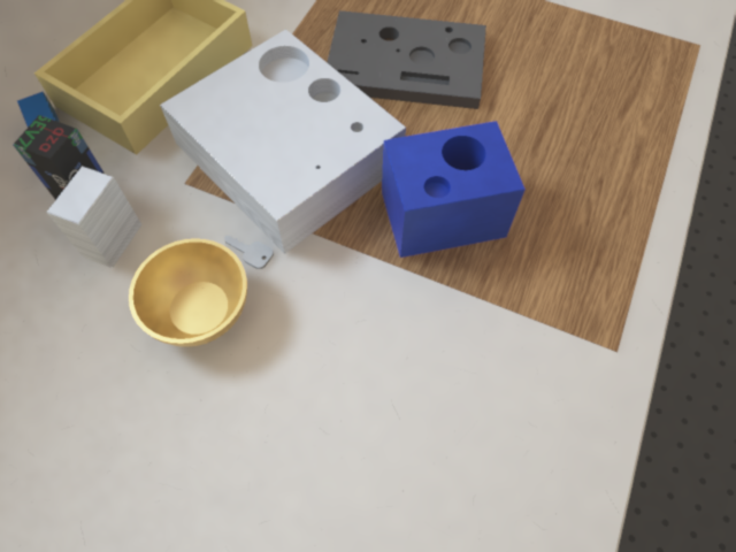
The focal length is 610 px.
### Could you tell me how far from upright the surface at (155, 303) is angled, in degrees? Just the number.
38

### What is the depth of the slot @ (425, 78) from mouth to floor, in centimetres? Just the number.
0.6

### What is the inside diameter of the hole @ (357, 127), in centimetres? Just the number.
1.1

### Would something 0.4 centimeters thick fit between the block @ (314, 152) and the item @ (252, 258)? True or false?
true

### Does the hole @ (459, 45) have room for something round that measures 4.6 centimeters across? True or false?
false

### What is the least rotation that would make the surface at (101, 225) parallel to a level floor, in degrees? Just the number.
90

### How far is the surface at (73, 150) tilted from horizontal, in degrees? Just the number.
90

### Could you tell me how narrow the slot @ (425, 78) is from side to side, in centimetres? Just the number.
1.2

